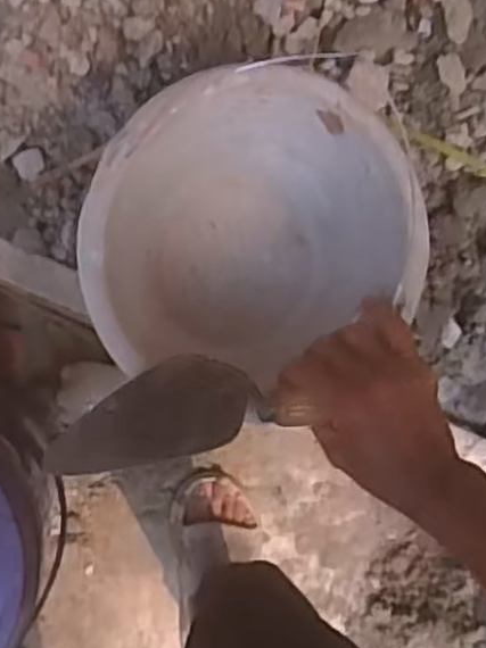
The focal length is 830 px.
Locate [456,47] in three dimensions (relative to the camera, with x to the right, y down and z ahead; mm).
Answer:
(190, -247, 726)

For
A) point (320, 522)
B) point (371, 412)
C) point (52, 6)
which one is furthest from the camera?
point (320, 522)

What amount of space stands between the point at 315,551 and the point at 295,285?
49.7cm

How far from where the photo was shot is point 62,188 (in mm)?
748

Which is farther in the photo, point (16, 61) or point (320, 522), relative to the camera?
point (320, 522)

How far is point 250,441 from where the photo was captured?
1108 millimetres

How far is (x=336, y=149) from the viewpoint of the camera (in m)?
0.646

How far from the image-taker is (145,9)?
0.714 meters

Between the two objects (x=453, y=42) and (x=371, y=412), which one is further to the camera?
(x=453, y=42)

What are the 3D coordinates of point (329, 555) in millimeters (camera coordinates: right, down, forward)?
(117, 312, 1135)

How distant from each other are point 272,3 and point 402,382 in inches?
14.03

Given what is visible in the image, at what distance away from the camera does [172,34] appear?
2.374ft

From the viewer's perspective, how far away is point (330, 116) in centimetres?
62.5

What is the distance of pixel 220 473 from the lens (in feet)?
3.570

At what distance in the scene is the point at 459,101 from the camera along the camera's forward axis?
0.741m

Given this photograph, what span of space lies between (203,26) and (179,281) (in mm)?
228

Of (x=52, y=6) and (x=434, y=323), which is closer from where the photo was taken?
(x=52, y=6)

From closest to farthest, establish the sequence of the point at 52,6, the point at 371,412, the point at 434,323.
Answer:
the point at 371,412, the point at 52,6, the point at 434,323

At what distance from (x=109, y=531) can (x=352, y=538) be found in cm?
32.5

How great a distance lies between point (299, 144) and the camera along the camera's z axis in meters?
0.667

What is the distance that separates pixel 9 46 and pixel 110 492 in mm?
597

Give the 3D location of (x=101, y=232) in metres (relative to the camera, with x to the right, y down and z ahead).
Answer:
(-0.098, -0.064, 0.570)

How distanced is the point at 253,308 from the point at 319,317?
0.062m
